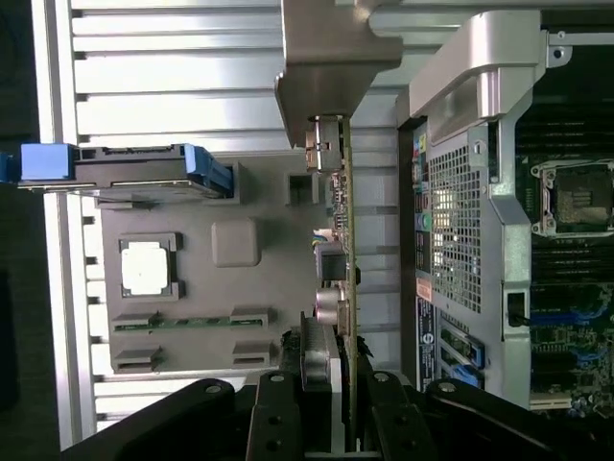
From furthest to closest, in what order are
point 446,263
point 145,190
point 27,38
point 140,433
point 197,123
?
point 27,38 → point 197,123 → point 446,263 → point 145,190 → point 140,433

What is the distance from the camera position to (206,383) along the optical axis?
0.335 feet

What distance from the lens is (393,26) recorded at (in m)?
0.372

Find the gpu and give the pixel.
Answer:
(342, 240)

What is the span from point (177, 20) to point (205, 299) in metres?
0.275

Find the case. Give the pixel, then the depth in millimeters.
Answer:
(461, 240), 267 millimeters

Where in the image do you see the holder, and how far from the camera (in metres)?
(258, 306), 0.375 metres

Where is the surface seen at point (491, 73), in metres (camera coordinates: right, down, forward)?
(0.107, -0.093, 0.215)

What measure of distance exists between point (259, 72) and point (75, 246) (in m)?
0.250

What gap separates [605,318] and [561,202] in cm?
12.5

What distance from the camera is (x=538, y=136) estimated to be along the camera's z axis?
0.360 metres

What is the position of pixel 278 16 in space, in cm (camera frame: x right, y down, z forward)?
(-2.7, -21.5, 36.9)

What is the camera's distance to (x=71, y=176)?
0.710 feet

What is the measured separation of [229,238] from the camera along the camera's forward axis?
0.231 m

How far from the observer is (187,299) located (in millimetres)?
371

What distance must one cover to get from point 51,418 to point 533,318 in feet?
4.971

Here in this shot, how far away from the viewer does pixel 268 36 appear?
369 mm

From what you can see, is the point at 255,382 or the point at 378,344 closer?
the point at 255,382

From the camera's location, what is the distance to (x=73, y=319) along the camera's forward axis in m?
0.376

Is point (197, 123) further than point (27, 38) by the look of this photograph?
No
